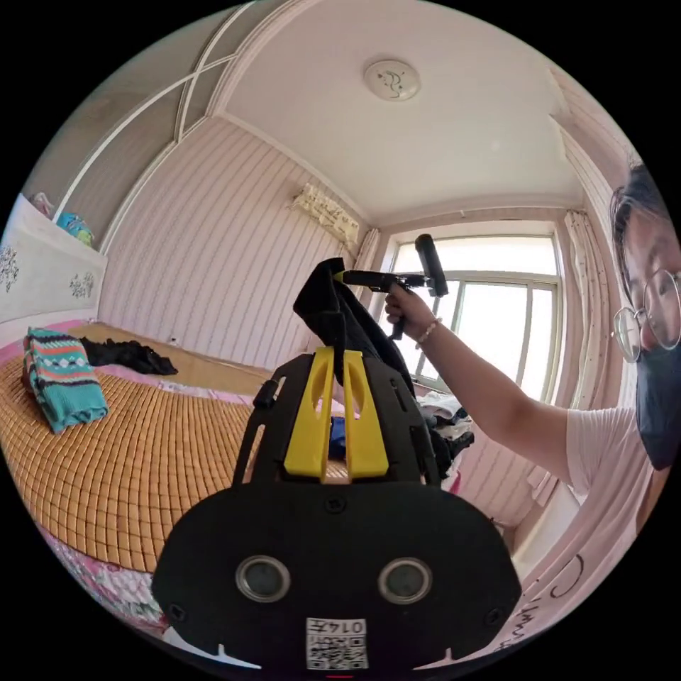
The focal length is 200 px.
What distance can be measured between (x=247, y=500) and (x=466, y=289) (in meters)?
2.803

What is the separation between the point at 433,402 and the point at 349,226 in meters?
2.846

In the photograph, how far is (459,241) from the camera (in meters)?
2.454

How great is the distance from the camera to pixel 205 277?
184.8cm

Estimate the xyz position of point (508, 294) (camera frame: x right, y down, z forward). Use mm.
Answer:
(1927, -609, 1795)

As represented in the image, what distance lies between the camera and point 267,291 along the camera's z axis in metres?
2.384

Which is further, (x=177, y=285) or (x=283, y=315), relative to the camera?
(x=283, y=315)

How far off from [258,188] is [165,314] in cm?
191.2

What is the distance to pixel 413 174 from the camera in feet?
6.567

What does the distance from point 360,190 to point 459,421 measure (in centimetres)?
341.3

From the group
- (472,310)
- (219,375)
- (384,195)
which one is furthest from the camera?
(384,195)

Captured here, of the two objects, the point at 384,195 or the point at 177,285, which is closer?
the point at 177,285

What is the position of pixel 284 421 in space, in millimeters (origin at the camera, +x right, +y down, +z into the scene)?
(-23, 29, 75)

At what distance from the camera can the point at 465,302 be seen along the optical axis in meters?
2.175

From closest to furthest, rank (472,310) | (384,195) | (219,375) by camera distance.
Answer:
(219,375)
(472,310)
(384,195)

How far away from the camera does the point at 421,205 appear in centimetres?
254.2

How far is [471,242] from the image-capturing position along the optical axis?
2308 millimetres

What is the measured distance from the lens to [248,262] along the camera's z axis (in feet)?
7.039

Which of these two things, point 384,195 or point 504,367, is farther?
point 384,195

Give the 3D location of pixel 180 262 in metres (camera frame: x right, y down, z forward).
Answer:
(-1.758, -0.923, 1.621)

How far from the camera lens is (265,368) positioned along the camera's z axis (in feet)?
8.327

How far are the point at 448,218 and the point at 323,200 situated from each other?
1823mm

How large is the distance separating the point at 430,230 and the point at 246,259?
263.6 centimetres
